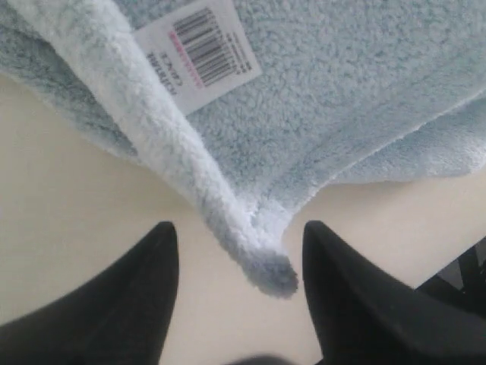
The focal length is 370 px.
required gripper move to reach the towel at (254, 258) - Right: 0.2 centimetres, up: 0.8 centimetres, back: 0.8 centimetres
